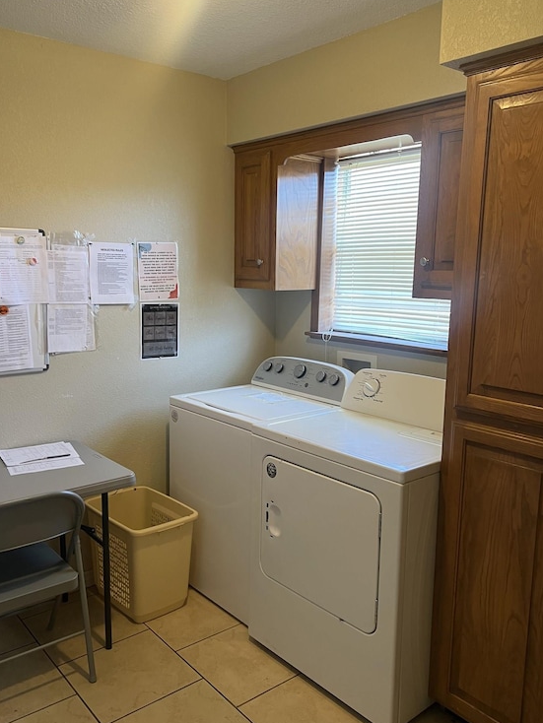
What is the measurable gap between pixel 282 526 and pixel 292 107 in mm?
1822

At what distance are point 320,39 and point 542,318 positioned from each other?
1.56 m

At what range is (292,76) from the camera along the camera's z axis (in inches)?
108

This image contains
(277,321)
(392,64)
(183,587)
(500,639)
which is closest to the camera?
(500,639)

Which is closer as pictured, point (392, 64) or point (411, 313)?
point (392, 64)

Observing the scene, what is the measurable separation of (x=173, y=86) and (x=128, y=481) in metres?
1.85

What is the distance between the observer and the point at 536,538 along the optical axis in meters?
1.76

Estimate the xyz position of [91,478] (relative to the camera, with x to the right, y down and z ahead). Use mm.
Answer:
(-674, 436, 2271)

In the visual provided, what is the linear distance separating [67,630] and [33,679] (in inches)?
12.6

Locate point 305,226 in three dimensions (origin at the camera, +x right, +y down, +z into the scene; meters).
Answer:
(0.17, -0.68, 3.08)

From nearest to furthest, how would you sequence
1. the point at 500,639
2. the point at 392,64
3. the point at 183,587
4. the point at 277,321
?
the point at 500,639, the point at 392,64, the point at 183,587, the point at 277,321

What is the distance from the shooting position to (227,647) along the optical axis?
249 centimetres

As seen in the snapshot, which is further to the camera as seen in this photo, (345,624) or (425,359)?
(425,359)

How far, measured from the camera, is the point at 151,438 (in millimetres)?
3043

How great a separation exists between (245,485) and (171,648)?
0.73 m

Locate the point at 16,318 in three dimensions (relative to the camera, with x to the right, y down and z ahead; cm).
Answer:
(-106, -18, 252)

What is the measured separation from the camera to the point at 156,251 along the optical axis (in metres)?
2.92

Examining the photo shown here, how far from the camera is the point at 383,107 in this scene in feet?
7.82

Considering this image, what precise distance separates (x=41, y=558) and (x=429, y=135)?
84.3 inches

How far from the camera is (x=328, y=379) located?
2848 millimetres

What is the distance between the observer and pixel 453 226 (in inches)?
87.3

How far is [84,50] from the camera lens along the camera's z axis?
259cm

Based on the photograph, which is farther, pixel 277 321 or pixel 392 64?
pixel 277 321
